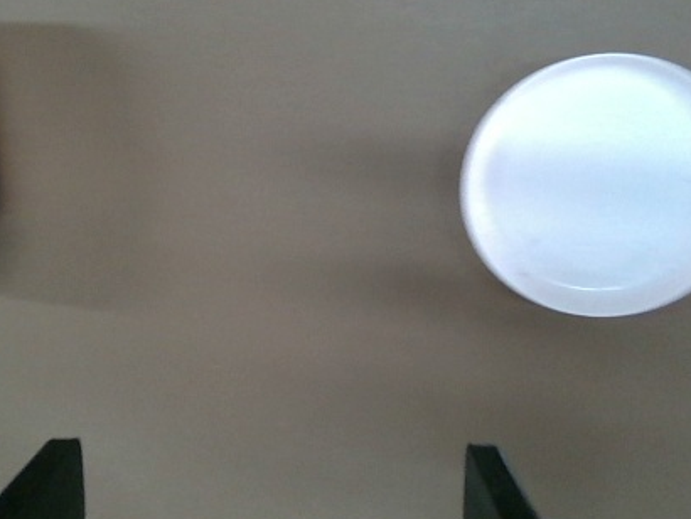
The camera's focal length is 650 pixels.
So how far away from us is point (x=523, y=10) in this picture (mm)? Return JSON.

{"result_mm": 442}

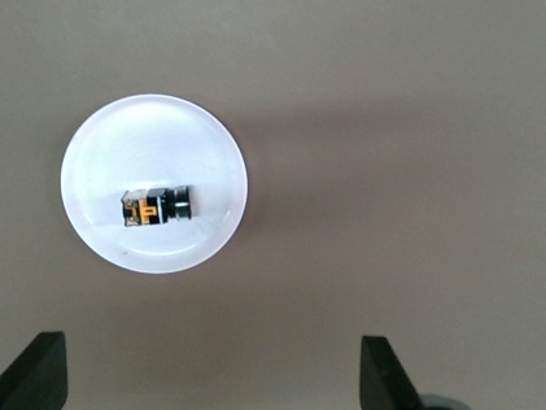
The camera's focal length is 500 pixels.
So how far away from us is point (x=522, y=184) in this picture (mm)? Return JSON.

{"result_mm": 548}

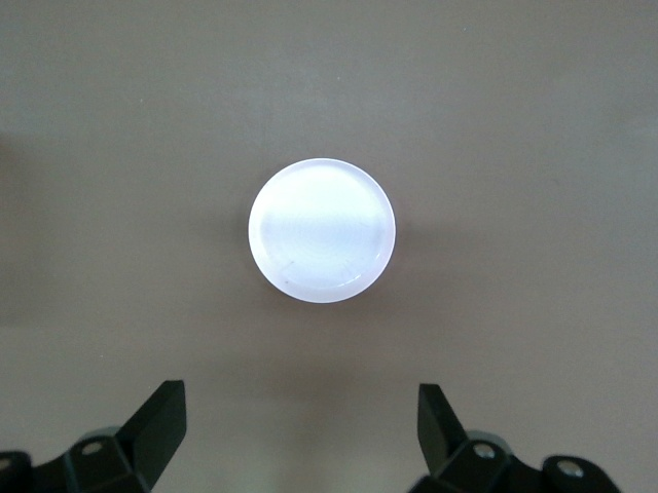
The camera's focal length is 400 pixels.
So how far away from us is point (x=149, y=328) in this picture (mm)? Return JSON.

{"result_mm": 543}

